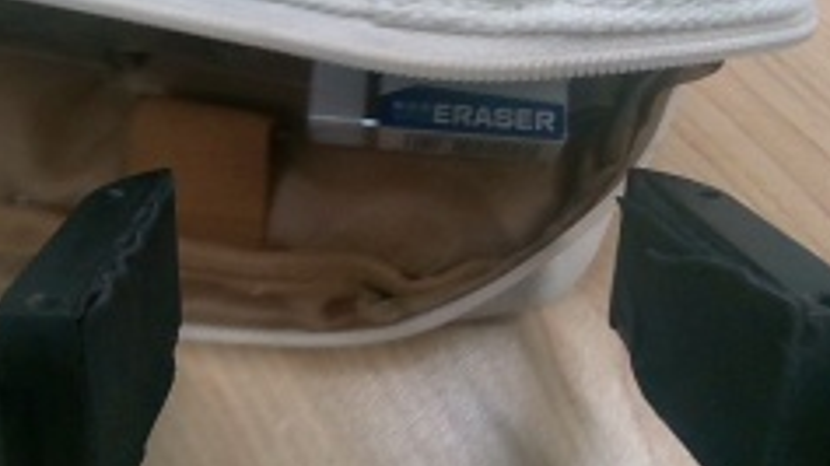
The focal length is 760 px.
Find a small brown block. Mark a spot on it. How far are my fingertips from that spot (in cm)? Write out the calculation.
Where the fingertips would meet: pixel (391, 222), depth ≈ 11.2 cm
Small brown block: pixel (201, 138), depth ≈ 13.1 cm
Forward = object depth - fingertip depth = 13.1 - 11.2 = 1.9 cm
Right of the fingertips ≈ -3.1 cm
Down from the fingertips ≈ -1.3 cm
Distance = sqrt(forward^2 + right^2 + down^2) = sqrt(1.9^2 + (-3.1)^2 + (-1.3)^2) = 3.9 cm
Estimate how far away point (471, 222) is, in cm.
13.1
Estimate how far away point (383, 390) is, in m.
0.13
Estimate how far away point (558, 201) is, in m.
0.13
